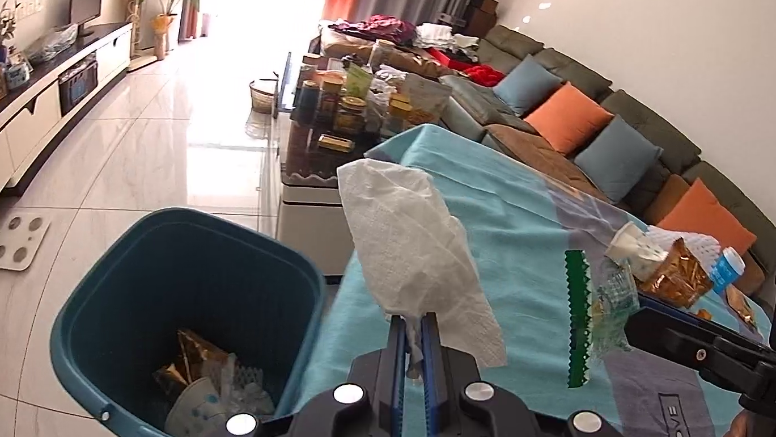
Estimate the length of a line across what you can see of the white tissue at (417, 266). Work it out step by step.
Real size ≈ 4.7 cm
Edges: (367, 285), (468, 249)
Apparent size = √((468 - 367)² + (285 - 249)²) = 107 px
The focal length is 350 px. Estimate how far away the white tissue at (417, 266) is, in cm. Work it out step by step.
Depth = focal length × real size / apparent size = 350 × 4.7 / 107 = 15.4 cm
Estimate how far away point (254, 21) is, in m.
3.179
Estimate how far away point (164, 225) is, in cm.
25.9
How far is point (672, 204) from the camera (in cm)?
138.6
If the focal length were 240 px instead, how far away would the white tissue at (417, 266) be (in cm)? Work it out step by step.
Depth = focal length × real size / apparent size = 240 × 4.7 / 107 = 10.5 cm
